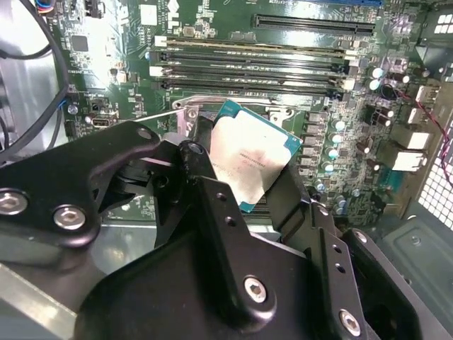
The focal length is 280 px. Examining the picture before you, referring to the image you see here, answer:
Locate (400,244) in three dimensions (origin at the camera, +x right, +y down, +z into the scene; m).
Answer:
(0.146, 0.063, 0.231)

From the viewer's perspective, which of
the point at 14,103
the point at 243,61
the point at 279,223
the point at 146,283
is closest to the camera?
the point at 146,283

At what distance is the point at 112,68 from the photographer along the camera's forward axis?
0.22m

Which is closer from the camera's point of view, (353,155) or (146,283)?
(146,283)

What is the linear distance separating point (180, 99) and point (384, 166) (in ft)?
0.66

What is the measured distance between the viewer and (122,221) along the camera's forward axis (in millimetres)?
283

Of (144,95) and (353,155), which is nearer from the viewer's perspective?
(144,95)

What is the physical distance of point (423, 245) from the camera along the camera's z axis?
21.6 cm

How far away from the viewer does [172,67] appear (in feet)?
0.72

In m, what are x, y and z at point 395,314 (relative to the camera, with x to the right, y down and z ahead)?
(0.053, 0.046, 0.087)

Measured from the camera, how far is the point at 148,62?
22.0cm

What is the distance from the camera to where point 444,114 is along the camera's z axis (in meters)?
0.22

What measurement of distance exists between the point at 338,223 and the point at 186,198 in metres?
0.25

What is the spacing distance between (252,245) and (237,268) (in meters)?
0.01

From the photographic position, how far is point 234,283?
6.1cm

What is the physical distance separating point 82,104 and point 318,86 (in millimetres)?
198

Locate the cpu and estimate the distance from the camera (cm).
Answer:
(249, 159), 14.4 cm

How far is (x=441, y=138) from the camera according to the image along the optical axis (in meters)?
0.22
